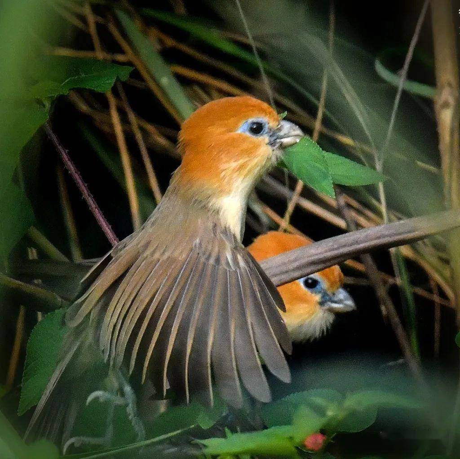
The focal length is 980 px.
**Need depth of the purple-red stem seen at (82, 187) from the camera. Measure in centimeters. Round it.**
30 centimeters.

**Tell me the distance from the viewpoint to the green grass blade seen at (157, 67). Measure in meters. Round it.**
0.35 meters.

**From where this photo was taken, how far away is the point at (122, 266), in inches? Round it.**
11 inches.

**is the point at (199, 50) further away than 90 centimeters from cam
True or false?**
False.

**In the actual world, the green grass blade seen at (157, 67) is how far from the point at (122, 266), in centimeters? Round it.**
11 centimeters.

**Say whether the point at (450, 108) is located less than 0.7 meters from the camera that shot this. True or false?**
True.

